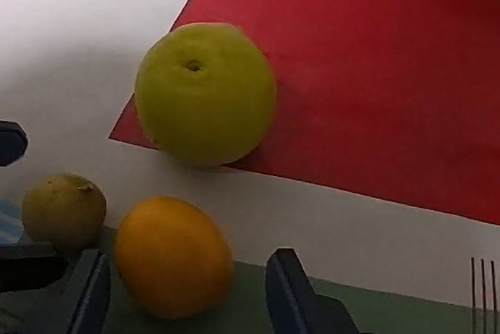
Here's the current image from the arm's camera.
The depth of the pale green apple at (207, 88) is 0.138 meters.
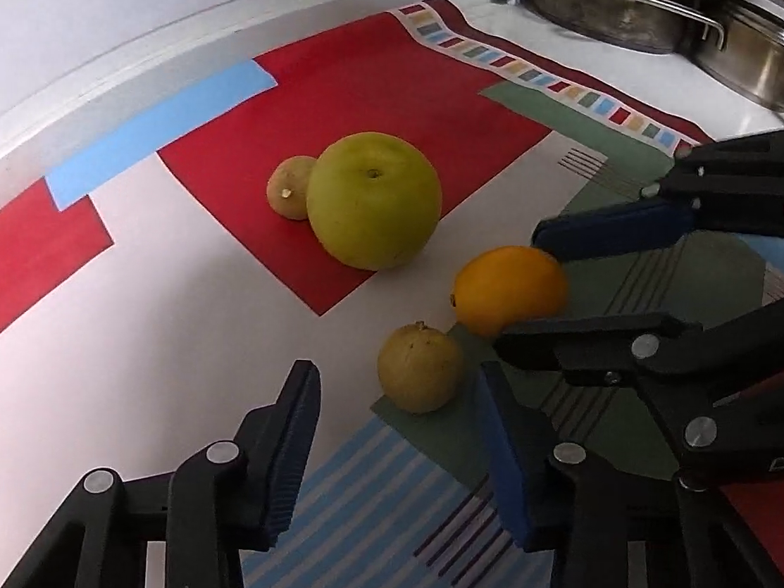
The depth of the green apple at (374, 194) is 0.138 meters.
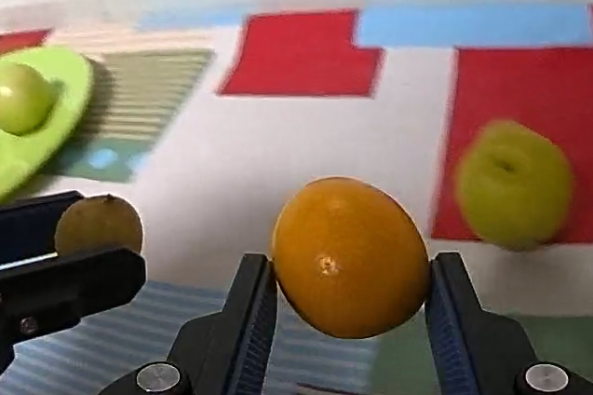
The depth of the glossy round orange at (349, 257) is 0.109 meters.
